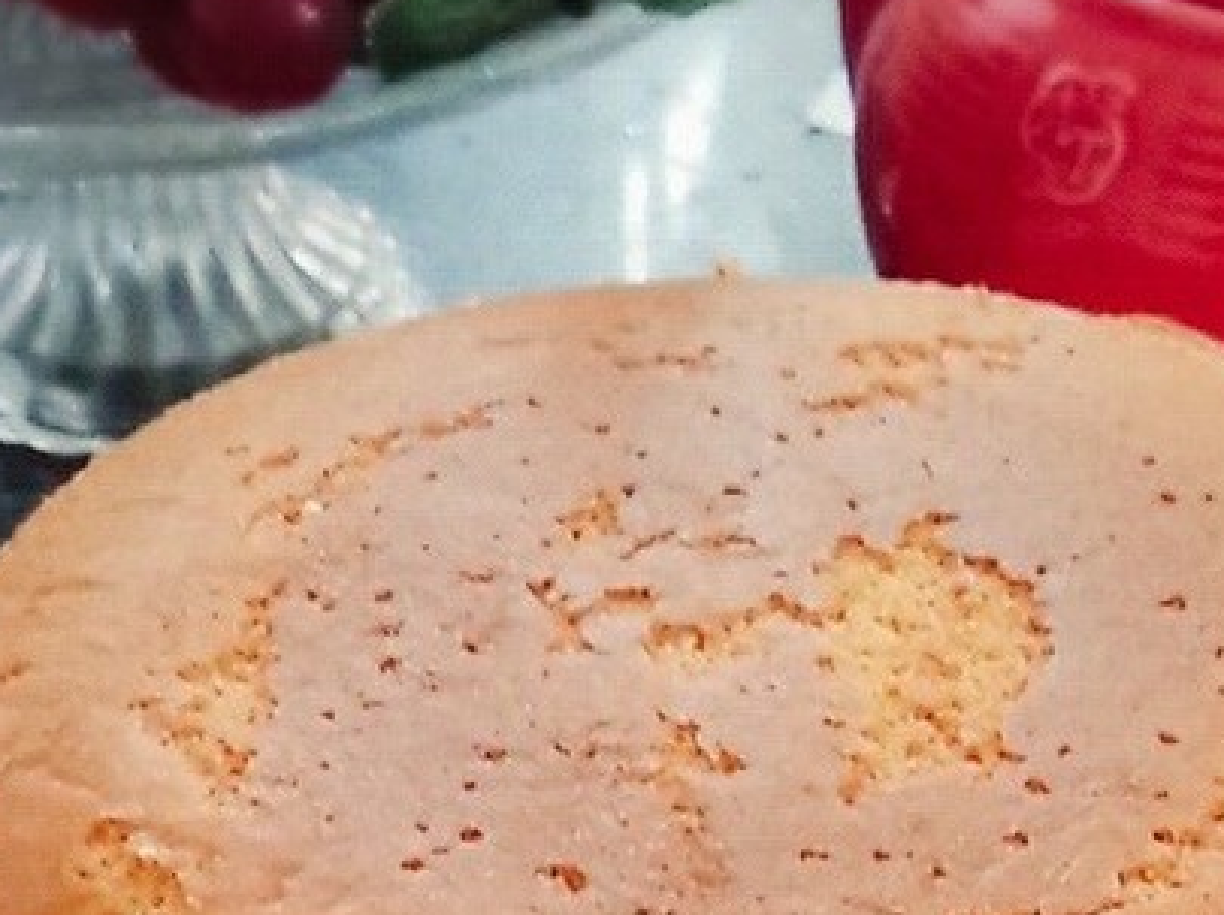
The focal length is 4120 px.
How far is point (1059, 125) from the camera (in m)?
0.558
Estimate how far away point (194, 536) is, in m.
0.467
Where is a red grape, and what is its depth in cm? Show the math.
Position in the image: (252, 22)
Endpoints: (140, 49), (349, 1)
Apparent size = sqrt((349 - 140)**2 + (49 - 1)**2) = 214 px
Physical size ~ 2.8 cm
Depth = focal length * physical size / apparent size = 4120 * 2.8 / 214 = 53.9 cm
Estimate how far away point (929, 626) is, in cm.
45.8
